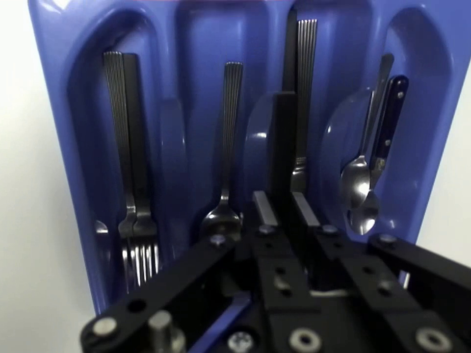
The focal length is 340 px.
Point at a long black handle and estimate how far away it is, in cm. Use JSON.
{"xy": [131, 59], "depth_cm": 24.2}
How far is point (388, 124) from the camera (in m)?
0.290
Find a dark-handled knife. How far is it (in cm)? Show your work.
Pixel: (399, 82)
Edge pixels: (372, 188), (400, 75)
Size in pixels = sqrt((400 - 372)**2 + (188 - 75)**2) = 116 px
True size ~ 10.0 cm
Distance = focal length * true size / size in pixels = 340 * 10.0 / 116 = 29.3 cm
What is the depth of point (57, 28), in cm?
19.4
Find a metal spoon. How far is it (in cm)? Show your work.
Pixel: (364, 214)
Edge pixels: (357, 233), (406, 77)
Size in pixels = sqrt((406 - 357)**2 + (233 - 77)**2) = 164 px
True size ~ 14.3 cm
Distance = focal length * true size / size in pixels = 340 * 14.3 / 164 = 29.6 cm
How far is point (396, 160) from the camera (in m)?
0.299
